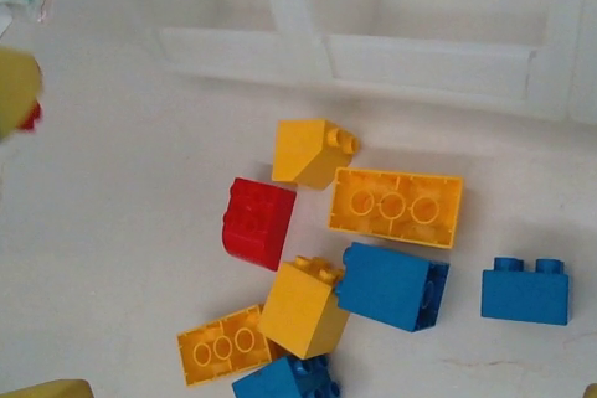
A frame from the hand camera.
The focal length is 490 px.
[request] gripper aperture needed for the small blue brick at pixel x=525, y=290 (cm)? Answer in JSON.
[reply] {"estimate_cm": 2.1}
[request] From the image, estimate how long the blue block at pixel x=391, y=285 really is. (Unit: cm) Answer in JSON.
[reply] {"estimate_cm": 4.8}
[request] What's the biggest dimension of the small blue brick at pixel x=525, y=290 (cm)? Answer in JSON.
[reply] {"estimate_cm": 3.1}
[request] between the small blue brick at pixel x=525, y=290 and the yellow brick at pixel x=308, y=151 which is further from camera
Answer in JSON.
[reply] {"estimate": "yellow brick"}
[request] I'm wondering whether the blue block at pixel x=391, y=285 is less wide than 2 centimetres. Answer in JSON.
[reply] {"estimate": false}
[request] What's the yellow brick at pixel x=308, y=151's width (cm)? Answer in JSON.
[reply] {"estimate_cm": 4.1}
